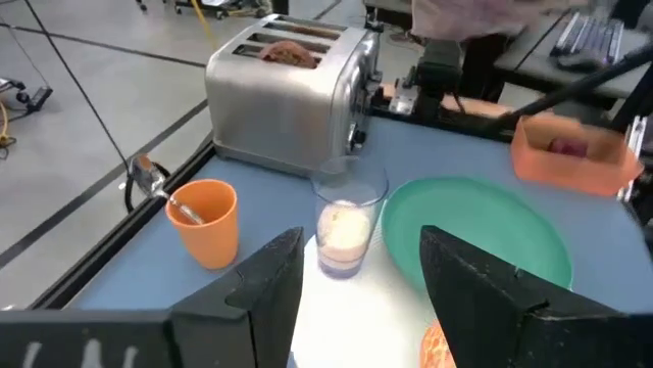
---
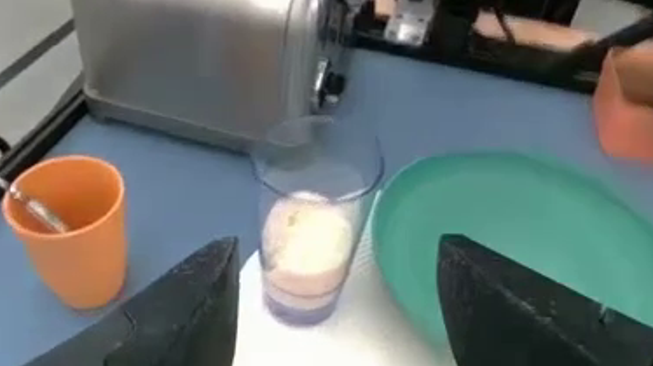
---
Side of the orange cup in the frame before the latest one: left.
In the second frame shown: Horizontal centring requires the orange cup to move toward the right.
